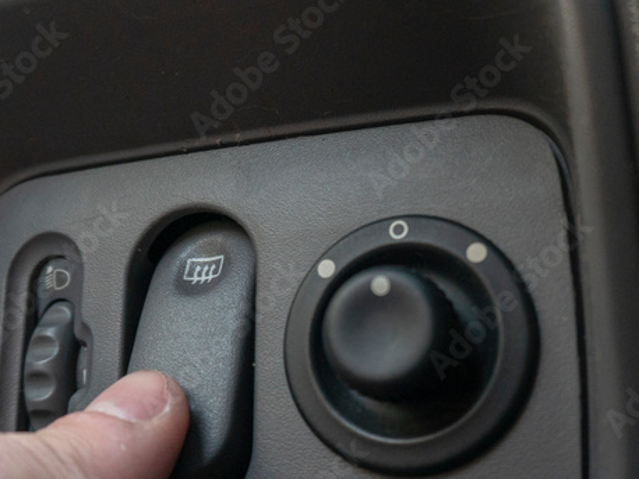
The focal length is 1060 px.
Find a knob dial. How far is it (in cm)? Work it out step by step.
Location: (388, 334)
Endpoints: (369, 268), (409, 401)
Span in pixels = √((409 − 369)² + (401 − 268)²) = 139 px
True span ≈ 2.2 cm
Depth = focal length × true span ÷ span in pixels = 1060 × 2.2 ÷ 139 = 16.8 cm
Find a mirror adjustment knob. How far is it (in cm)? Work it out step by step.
Location: (410, 345)
Endpoints: (360, 465), (461, 225)
Span in pixels = √((461 − 360)² + (465 − 225)²) = 260 px
True span ≈ 4.1 cm
Depth = focal length × true span ÷ span in pixels = 1060 × 4.1 ÷ 260 = 16.7 cm
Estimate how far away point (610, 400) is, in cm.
15.7
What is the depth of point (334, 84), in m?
0.185
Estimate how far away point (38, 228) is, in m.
0.212
